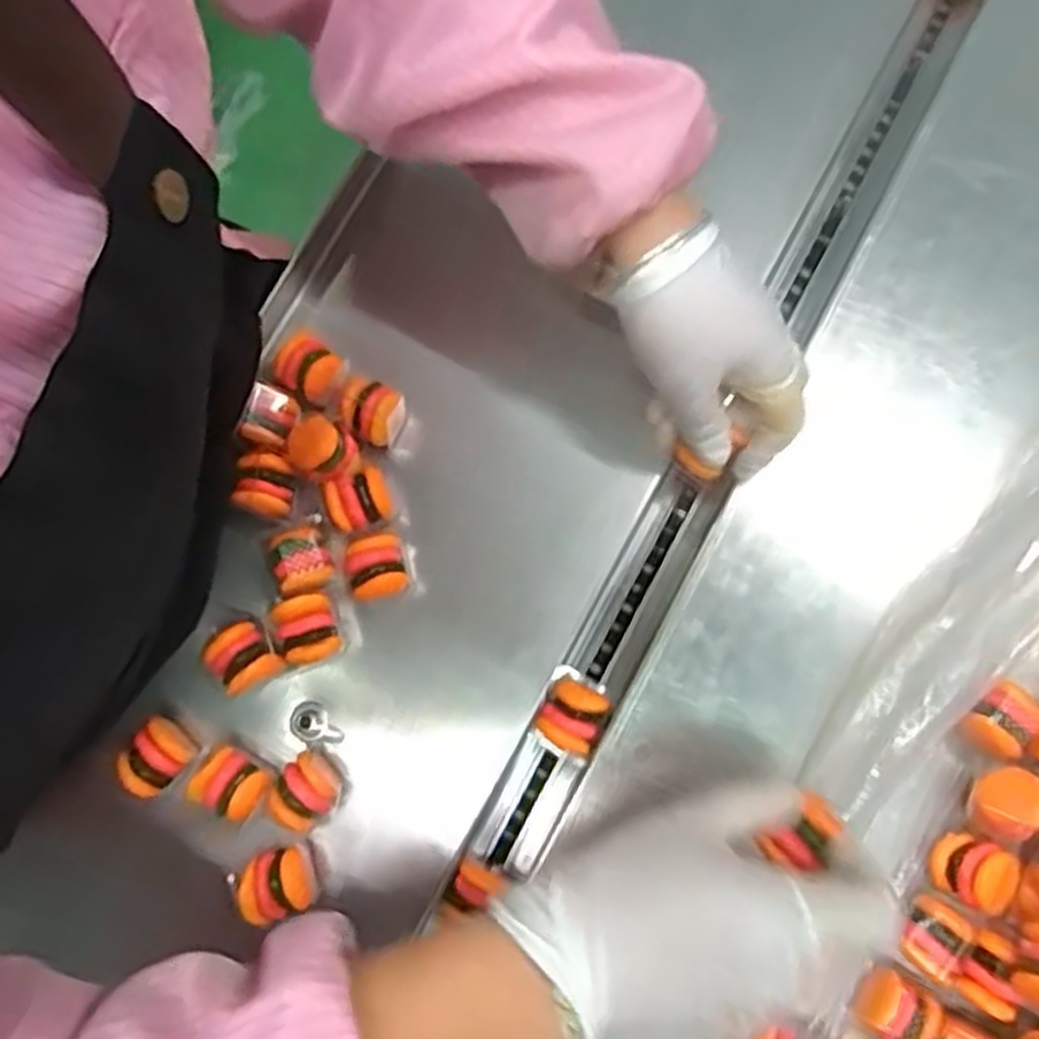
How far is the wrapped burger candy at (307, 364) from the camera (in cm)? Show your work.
Edge pixels: (278, 348), (338, 388)
Physical span ≈ 3.9 cm
Span in pixels = √((338 - 278)² + (388 - 348)²) = 72 px
Focal length ≈ 860 px
Distance = focal length × physical span / span in pixels = 860 × 3.9 / 72 = 46.6 cm
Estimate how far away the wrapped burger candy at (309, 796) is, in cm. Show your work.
Edge pixels: (331, 757), (277, 823)
Physical span ≈ 4.2 cm
Span in pixels = √((331 - 277)² + (823 - 757)²) = 85 px
Distance = focal length × physical span / span in pixels = 860 × 4.2 / 85 = 42.5 cm
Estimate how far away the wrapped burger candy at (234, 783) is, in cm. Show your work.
Edge pixels: (198, 765), (262, 801)
Physical span ≈ 3.6 cm
Span in pixels = √((262 - 198)² + (801 - 765)²) = 73 px
Distance = focal length × physical span / span in pixels = 860 × 3.6 / 73 = 42.4 cm
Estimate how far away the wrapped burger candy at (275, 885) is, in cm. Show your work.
Edge pixels: (233, 900), (316, 866)
Physical span ≈ 4.3 cm
Span in pixels = √((316 - 233)² + (900 - 866)²) = 90 px
Distance = focal length × physical span / span in pixels = 860 × 4.3 / 90 = 41.1 cm
